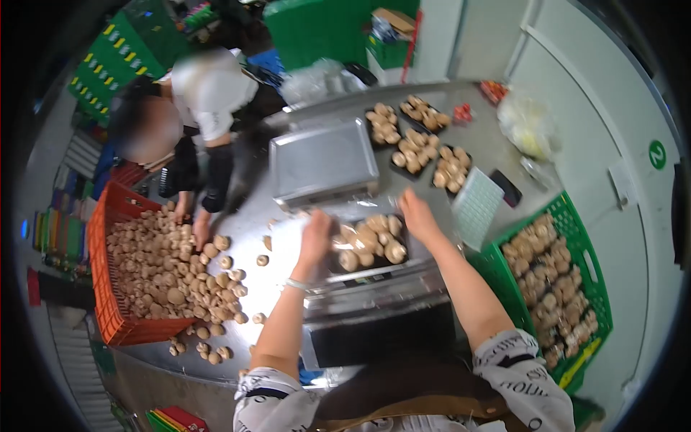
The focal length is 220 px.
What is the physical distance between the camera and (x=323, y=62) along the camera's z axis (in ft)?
3.796

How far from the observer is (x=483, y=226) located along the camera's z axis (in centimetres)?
62.0

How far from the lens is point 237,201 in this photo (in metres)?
0.744

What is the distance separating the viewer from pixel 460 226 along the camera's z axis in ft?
2.077

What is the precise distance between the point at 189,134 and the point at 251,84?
13.99 inches

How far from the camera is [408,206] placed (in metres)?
0.457

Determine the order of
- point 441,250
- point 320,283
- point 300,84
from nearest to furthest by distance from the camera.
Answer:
point 441,250 < point 320,283 < point 300,84

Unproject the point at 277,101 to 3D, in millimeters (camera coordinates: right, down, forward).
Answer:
(-321, -489, 831)

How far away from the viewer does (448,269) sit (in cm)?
39.0

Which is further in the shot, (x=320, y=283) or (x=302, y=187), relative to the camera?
(x=302, y=187)

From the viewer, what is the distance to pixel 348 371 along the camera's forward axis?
54.3cm

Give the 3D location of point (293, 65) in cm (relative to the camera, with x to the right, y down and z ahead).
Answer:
(-42.4, -108.8, 130.3)

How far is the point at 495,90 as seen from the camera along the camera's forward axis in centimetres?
66.9

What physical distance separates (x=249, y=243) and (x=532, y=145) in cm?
103.7

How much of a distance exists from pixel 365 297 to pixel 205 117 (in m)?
0.651

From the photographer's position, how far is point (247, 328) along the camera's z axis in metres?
0.624

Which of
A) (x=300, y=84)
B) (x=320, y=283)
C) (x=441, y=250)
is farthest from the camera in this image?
(x=300, y=84)

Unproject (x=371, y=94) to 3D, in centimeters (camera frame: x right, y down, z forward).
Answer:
(8.0, -49.3, 80.9)

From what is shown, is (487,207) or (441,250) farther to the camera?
(487,207)

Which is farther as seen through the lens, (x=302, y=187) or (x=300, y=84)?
(x=300, y=84)

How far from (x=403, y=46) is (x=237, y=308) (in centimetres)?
138.7

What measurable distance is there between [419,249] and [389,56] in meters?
1.061

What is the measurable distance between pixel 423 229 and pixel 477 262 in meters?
0.243
